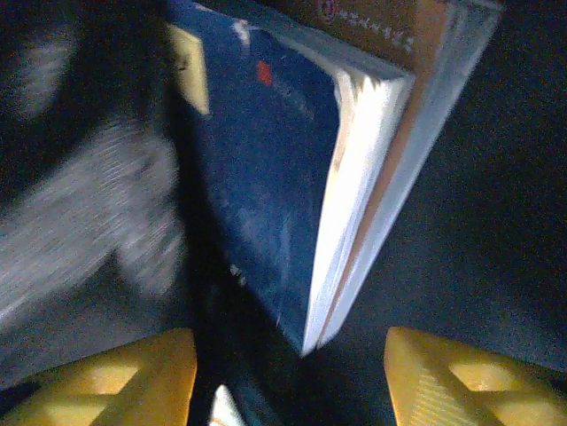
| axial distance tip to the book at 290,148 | 0.032 meters |
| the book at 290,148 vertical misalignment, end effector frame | 0.045 meters up |
